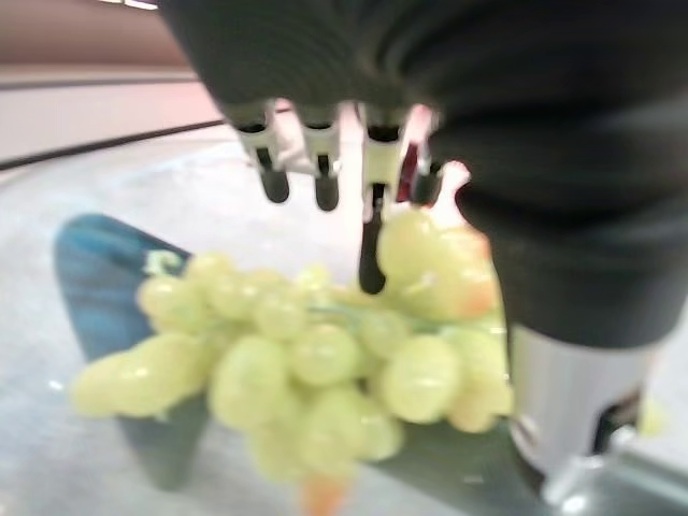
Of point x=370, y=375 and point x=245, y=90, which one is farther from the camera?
point x=370, y=375

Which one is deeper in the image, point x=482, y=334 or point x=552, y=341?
point x=482, y=334

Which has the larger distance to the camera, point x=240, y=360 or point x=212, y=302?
point x=212, y=302

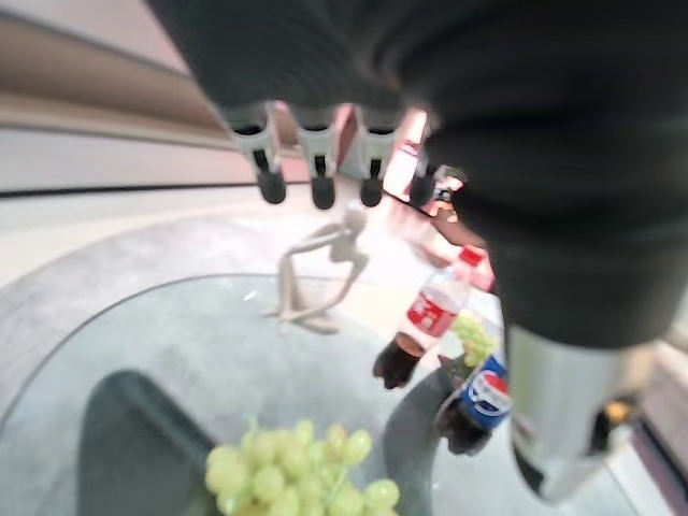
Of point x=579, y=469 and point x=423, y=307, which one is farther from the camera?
point x=423, y=307

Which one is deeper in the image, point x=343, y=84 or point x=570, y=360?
point x=570, y=360

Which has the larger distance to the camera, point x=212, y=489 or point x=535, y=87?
point x=212, y=489

